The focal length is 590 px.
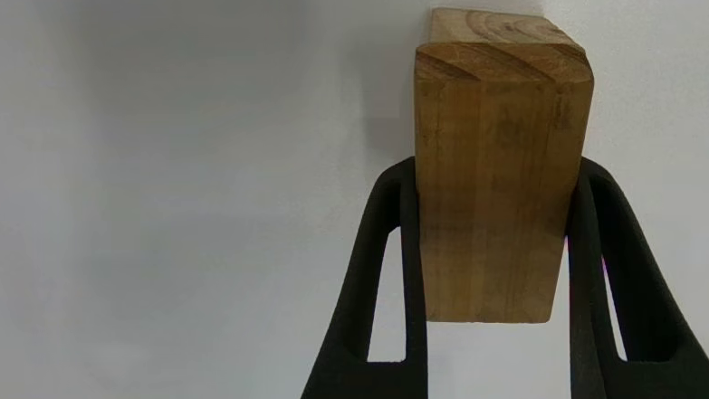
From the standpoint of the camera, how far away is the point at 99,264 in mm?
225

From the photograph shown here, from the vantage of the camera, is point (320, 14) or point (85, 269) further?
point (85, 269)

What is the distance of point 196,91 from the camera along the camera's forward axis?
0.650 ft

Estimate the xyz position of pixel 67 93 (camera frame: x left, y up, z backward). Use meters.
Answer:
(0.088, 0.033, -0.195)

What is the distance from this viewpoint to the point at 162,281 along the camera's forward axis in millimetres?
231

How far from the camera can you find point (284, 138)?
0.208m

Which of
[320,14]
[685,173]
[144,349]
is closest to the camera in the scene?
[320,14]

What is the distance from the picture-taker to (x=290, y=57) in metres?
0.194

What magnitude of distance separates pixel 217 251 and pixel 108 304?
47 mm

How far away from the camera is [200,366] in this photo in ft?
0.830

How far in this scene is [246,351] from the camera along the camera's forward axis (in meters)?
0.251

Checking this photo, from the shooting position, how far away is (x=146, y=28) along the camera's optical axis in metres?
0.188

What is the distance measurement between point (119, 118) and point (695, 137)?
8.04 inches

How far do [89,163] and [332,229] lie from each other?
85 millimetres

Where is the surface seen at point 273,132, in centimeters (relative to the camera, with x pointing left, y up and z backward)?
(2.7, 2.3, -20.7)

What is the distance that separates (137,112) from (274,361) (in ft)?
0.386
